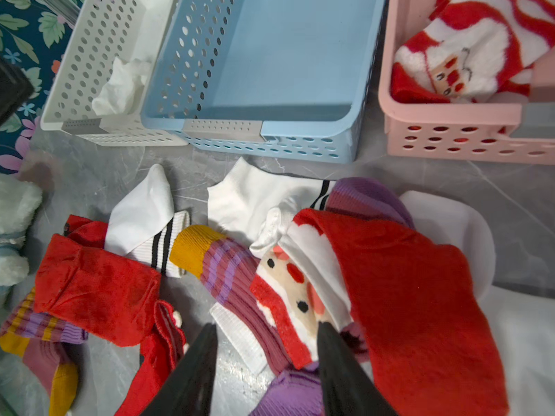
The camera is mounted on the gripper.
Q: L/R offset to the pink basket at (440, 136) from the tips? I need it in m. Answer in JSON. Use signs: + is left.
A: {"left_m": -0.12}
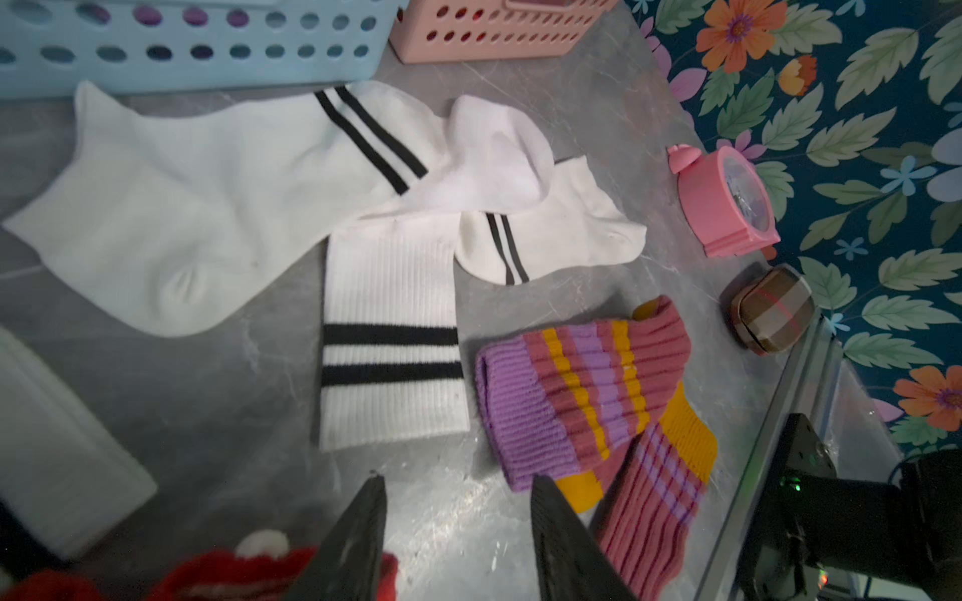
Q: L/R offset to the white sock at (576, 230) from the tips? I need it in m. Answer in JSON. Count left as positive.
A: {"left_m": -0.09}
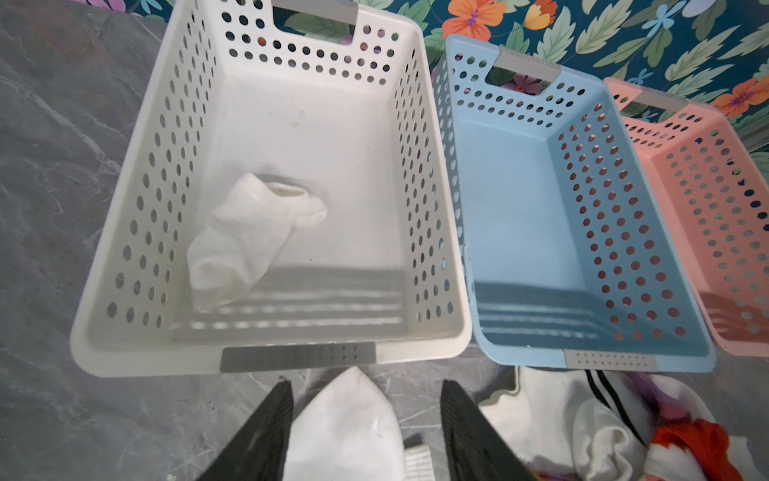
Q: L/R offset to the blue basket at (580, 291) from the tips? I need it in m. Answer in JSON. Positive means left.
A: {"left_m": -0.24}
